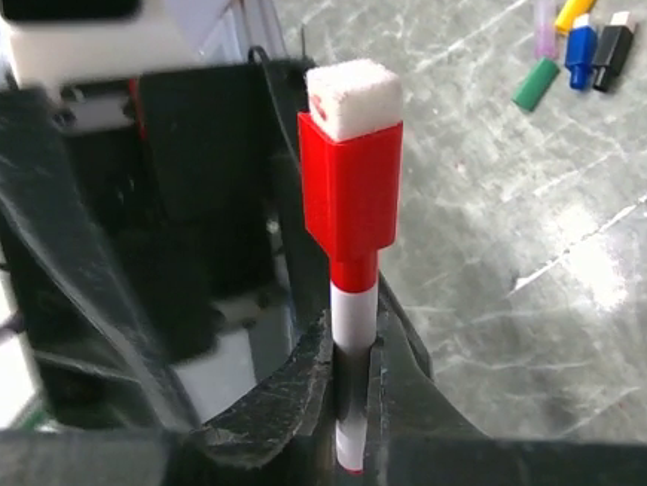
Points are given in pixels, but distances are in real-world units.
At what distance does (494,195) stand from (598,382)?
126mm

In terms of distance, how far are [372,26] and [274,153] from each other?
319mm

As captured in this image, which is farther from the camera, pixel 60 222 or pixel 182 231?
pixel 182 231

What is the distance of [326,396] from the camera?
94mm

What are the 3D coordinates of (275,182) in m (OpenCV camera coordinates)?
(-0.017, -0.022, 0.217)

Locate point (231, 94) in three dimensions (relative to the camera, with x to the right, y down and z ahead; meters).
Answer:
(-0.031, -0.051, 0.205)

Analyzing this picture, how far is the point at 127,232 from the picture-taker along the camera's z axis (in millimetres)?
196

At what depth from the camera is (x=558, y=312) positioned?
0.949 feet

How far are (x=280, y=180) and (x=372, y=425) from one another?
14.6 cm

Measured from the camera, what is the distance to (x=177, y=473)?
35 mm

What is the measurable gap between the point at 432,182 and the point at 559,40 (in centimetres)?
11.6

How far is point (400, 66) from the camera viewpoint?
17.57 inches

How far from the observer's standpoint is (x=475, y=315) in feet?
1.083

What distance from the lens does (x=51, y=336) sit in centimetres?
16.0

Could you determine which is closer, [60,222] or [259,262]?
[60,222]

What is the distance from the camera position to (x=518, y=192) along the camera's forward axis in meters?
0.329

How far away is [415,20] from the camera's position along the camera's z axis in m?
0.447

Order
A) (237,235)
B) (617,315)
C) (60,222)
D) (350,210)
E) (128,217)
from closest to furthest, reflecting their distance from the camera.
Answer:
(350,210), (60,222), (128,217), (237,235), (617,315)

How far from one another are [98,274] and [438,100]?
0.305 meters

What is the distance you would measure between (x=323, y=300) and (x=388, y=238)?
0.117 m

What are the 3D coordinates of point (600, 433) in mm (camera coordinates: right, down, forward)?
(127, 88, 257)

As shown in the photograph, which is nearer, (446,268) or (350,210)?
(350,210)

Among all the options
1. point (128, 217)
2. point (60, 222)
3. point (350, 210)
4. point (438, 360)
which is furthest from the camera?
point (438, 360)
